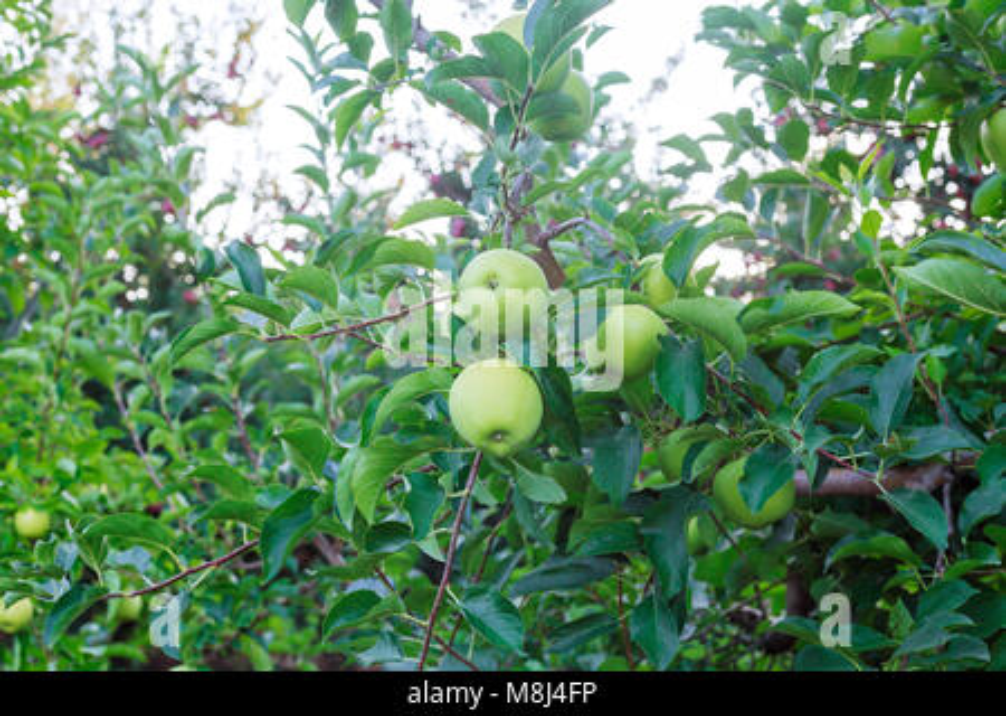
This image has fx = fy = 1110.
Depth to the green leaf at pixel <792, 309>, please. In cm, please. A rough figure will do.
90
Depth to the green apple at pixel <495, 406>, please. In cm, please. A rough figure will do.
80
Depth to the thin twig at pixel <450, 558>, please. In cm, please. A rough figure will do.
83
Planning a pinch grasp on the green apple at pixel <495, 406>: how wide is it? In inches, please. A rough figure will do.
3
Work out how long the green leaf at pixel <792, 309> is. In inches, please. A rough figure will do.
4
